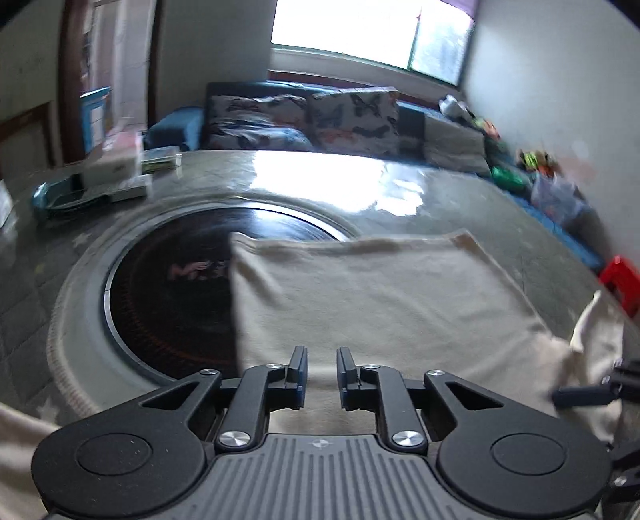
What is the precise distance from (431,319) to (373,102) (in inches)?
76.63

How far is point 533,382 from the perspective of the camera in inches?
7.58

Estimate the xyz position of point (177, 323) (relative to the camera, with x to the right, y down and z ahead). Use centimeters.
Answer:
(-10.7, 2.9, 19.9)

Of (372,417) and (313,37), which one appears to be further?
(313,37)

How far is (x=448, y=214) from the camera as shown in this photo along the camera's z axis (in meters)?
0.423

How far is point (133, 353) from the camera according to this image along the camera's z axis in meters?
0.170

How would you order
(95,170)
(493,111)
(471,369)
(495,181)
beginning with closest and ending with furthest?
(471,369) < (95,170) < (495,181) < (493,111)

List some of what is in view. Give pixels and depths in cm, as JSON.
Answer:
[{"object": "dark round hob", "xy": [172, 287], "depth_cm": 22.5}]

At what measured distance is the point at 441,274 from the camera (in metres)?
0.285

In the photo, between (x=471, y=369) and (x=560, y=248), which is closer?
(x=471, y=369)

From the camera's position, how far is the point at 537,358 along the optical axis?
0.213m

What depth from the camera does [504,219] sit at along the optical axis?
0.472 metres

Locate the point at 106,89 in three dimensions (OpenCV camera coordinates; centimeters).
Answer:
(-232.3, -207.4, 203.1)

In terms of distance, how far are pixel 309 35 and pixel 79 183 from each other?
273.0cm

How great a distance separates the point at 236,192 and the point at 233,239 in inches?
5.12

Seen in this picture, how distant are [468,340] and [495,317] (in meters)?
0.051

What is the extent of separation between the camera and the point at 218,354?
0.187m

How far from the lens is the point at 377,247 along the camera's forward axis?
1.004 feet
